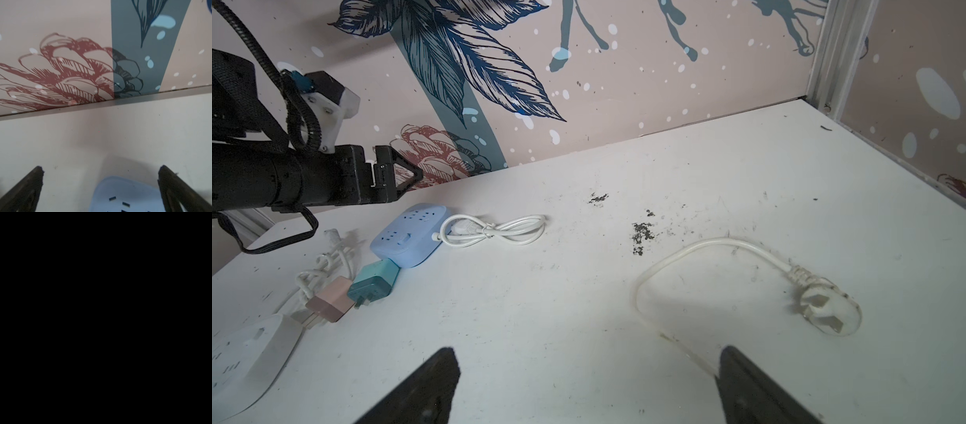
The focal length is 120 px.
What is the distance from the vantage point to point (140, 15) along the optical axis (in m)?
0.130

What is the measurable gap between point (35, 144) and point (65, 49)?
14.5cm

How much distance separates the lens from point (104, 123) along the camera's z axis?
0.198 meters

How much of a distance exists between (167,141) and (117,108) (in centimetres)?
8.7

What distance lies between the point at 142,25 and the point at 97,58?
6.6 cm

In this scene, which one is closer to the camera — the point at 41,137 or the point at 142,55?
the point at 142,55

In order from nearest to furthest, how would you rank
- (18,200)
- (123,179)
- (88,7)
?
1. (18,200)
2. (88,7)
3. (123,179)

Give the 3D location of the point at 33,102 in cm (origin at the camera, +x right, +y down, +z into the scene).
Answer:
(-13.9, -0.6, 22.2)

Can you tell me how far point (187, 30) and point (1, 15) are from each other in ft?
0.685

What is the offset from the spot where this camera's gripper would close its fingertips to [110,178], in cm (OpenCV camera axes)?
(1.0, 3.0, 4.5)

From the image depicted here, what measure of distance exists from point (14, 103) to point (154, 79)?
263 mm

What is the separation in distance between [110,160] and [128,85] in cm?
12.2

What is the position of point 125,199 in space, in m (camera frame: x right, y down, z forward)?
(0.020, 0.092, 0.129)

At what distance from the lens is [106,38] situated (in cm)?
14.5

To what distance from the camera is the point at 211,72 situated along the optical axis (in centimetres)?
21.9

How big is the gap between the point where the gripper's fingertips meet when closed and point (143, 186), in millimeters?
69

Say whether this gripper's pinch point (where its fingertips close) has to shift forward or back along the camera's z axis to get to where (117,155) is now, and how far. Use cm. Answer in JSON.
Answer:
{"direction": "forward", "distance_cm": 8.0}

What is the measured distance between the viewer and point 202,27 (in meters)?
0.152

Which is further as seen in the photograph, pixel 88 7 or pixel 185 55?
pixel 185 55

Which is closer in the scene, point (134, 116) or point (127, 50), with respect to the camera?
point (127, 50)

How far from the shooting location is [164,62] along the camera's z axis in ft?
0.614

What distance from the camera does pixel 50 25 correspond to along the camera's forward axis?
124 mm

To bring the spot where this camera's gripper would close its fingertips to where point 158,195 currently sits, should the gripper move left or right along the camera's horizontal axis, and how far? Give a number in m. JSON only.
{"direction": "right", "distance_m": 0.060}

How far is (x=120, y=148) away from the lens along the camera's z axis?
0.588ft

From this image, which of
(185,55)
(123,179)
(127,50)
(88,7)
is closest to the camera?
(88,7)

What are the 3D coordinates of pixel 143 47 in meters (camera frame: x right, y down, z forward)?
(0.051, -0.074, 0.163)

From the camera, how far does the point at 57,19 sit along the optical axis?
0.394ft
